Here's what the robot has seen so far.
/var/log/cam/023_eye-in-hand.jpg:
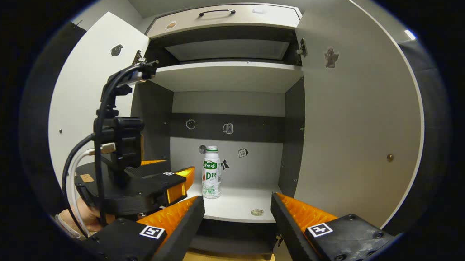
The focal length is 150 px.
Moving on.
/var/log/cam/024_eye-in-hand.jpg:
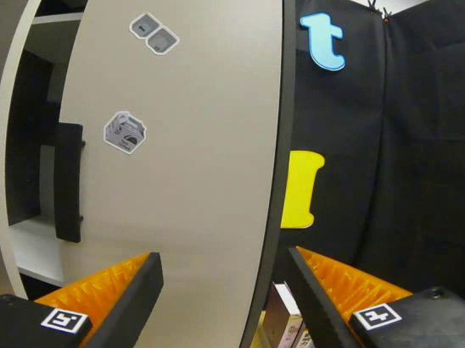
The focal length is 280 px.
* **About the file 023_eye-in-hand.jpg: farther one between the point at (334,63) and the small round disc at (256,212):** the small round disc at (256,212)
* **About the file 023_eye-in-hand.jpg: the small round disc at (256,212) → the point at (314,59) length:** 47 cm
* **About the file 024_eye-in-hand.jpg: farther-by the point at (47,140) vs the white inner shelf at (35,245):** 13 cm
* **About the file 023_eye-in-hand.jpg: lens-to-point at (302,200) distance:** 26 cm
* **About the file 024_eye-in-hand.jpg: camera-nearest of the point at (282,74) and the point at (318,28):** the point at (282,74)
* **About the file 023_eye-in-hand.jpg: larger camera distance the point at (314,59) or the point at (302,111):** the point at (302,111)
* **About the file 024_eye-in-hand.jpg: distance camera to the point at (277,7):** 27 cm
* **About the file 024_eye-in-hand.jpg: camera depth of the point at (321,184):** 102 cm
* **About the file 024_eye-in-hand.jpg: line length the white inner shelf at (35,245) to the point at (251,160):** 45 cm
